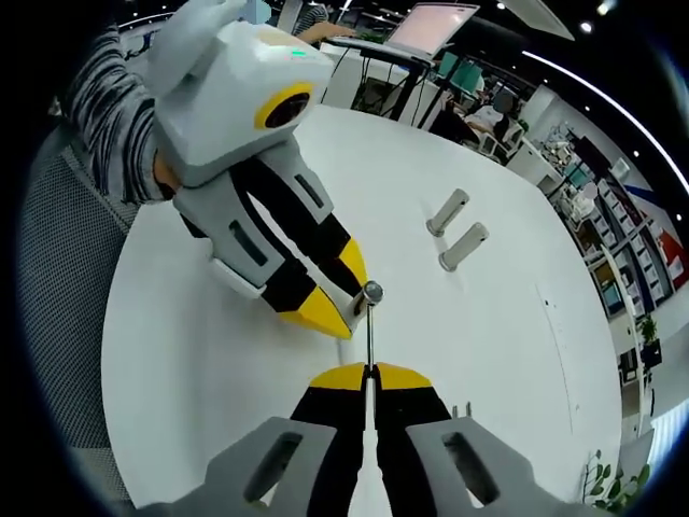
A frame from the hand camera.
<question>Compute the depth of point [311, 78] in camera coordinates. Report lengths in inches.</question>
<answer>2.4 in.</answer>
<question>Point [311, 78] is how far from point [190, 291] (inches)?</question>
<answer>6.7 in.</answer>
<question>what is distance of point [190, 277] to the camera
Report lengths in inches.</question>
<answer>5.9 in.</answer>
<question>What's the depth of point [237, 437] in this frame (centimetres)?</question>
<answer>10.3 cm.</answer>
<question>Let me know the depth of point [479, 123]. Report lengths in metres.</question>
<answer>1.747 m.</answer>
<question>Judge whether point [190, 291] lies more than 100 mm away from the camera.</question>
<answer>Yes.</answer>
